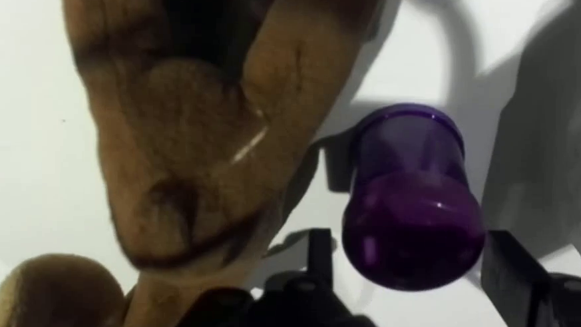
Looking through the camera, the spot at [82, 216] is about 25.1cm away.
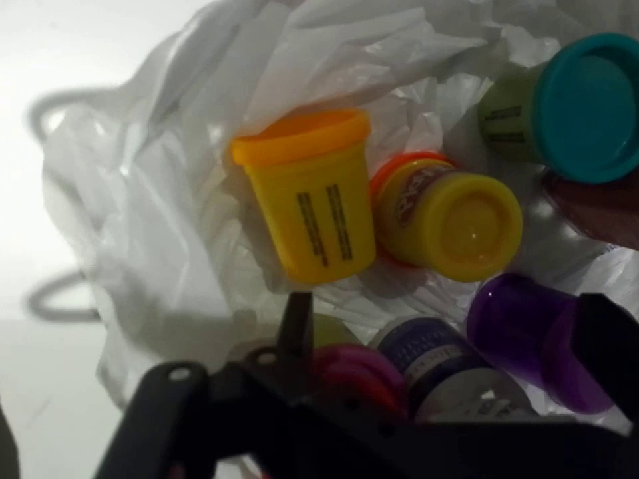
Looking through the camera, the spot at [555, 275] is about 23.4cm away.
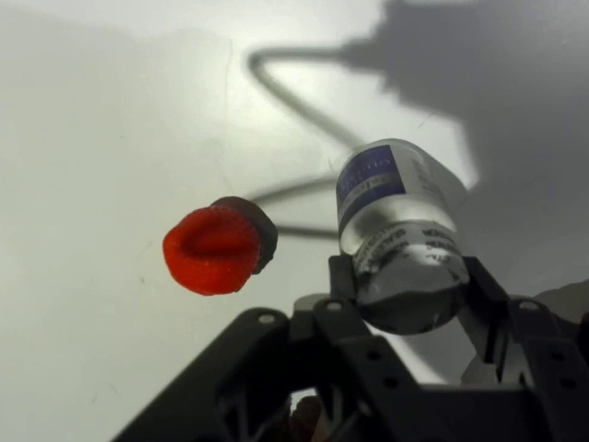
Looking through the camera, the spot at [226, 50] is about 21.7cm away.
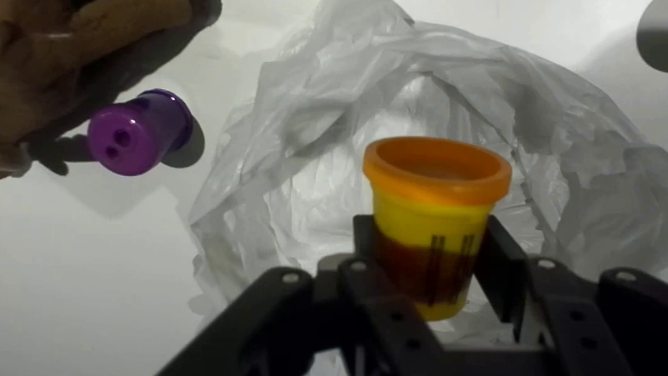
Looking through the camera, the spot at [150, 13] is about 26.0cm away.
